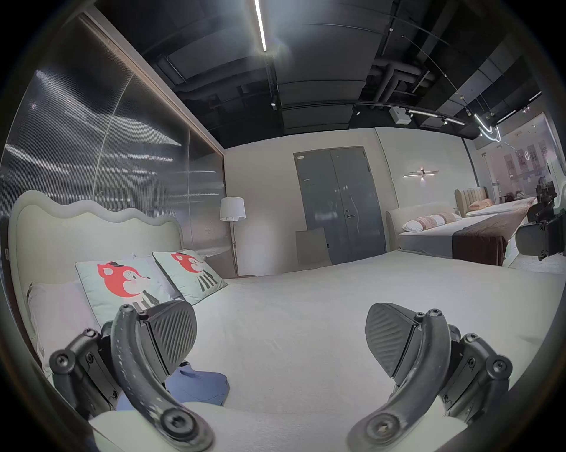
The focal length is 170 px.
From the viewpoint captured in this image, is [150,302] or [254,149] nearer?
[150,302]

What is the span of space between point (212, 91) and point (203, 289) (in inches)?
126.57

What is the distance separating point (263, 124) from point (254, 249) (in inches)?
100.70

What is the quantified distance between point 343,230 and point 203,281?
2.508 meters

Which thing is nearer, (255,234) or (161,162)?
(161,162)

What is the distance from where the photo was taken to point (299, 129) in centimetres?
290.8

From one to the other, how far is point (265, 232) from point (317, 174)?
1.417 meters

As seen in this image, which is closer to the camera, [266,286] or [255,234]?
[266,286]

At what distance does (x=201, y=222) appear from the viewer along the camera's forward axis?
2.029 m

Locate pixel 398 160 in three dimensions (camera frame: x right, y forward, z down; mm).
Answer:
(2410, 2814, -1369)

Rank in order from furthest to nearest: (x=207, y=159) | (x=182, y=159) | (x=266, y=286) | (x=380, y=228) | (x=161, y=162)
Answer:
(x=380, y=228), (x=207, y=159), (x=182, y=159), (x=161, y=162), (x=266, y=286)

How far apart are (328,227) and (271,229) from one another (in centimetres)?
100.6

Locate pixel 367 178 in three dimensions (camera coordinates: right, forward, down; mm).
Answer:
(1609, 2881, -906)

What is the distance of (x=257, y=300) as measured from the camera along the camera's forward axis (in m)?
0.791

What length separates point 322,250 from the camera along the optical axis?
1.954 m

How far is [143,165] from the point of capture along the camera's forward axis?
107.2 cm

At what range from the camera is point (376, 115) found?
2933 millimetres

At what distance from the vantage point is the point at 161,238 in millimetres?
1155

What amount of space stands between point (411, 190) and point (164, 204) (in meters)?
4.074

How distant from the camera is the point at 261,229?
294.4 cm

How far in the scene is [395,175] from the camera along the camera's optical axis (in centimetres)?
281.2

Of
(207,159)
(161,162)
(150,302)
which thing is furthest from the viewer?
(207,159)

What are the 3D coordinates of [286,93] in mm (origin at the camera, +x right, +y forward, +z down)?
(50, 1922, -1909)
